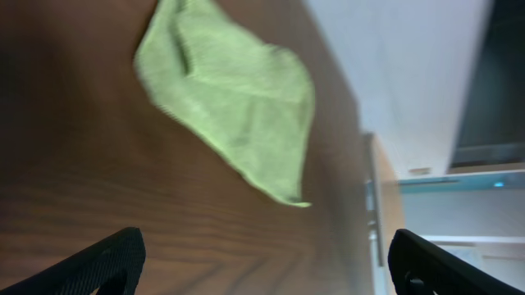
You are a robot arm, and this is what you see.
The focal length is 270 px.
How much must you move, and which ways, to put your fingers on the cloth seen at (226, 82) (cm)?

3.9 centimetres to the left, 1.2 centimetres up, 20.4 centimetres forward

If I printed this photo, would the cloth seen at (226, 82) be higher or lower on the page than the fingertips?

higher

